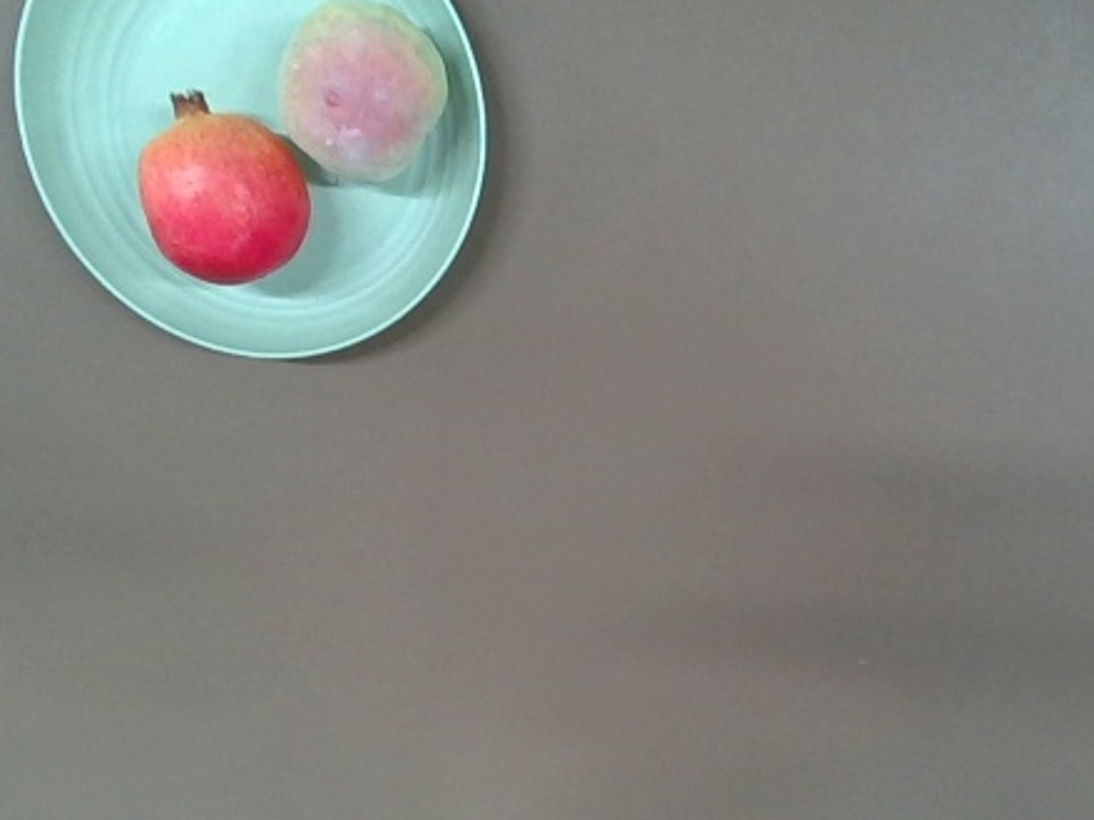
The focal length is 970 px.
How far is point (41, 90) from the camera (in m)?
0.464
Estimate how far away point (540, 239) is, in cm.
50.9
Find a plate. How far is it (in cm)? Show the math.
Position in the image: (142, 11)
Edges: (23, 140), (486, 140)
Span in pixels = 486 − 23 = 463 px
Physical span ≈ 22.7 cm
Depth = focal length × physical span / span in pixels = 970 × 22.7 / 463 = 47.6 cm
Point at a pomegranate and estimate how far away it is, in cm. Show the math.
Position in the image: (227, 197)
Edges: (185, 269), (259, 122)
Span in pixels = √((259 − 185)² + (269 − 122)²) = 165 px
Physical span ≈ 6.8 cm
Depth = focal length × physical span / span in pixels = 970 × 6.8 / 165 = 40.0 cm
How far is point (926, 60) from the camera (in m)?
0.485
